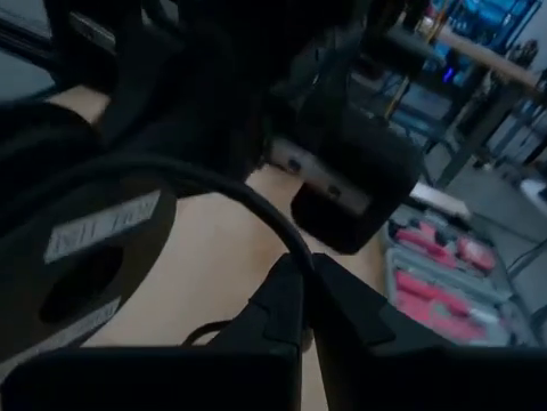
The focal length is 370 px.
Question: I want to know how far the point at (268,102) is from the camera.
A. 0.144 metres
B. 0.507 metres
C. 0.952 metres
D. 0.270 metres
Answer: A

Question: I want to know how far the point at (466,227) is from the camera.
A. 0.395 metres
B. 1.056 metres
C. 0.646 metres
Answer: C

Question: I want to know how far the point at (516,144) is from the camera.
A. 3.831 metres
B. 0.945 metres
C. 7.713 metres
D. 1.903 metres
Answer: A

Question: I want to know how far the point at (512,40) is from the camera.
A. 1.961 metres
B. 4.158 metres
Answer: B

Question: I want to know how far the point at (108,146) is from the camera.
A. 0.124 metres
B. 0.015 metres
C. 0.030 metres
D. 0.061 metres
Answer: A

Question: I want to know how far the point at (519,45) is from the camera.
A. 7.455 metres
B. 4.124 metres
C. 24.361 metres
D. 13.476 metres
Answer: B

